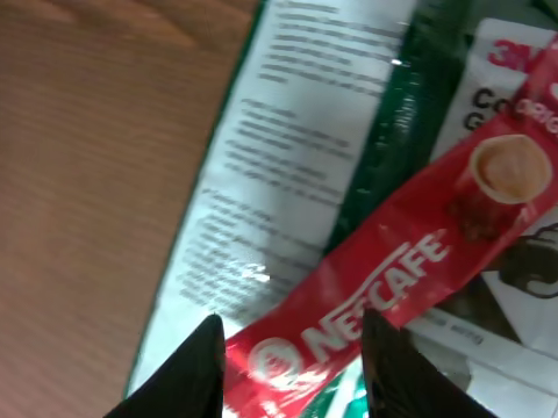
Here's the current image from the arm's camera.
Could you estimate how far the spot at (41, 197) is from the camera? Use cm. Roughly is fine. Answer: The spot at (41, 197) sits about 16 centimetres away.
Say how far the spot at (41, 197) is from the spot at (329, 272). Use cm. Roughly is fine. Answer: approx 13 centimetres
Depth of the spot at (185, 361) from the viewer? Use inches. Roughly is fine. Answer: Around 3 inches.
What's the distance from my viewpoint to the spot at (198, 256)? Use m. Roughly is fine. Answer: It's roughly 0.13 metres from the lens.
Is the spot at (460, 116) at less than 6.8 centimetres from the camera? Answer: no
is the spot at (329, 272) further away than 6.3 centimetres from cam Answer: yes
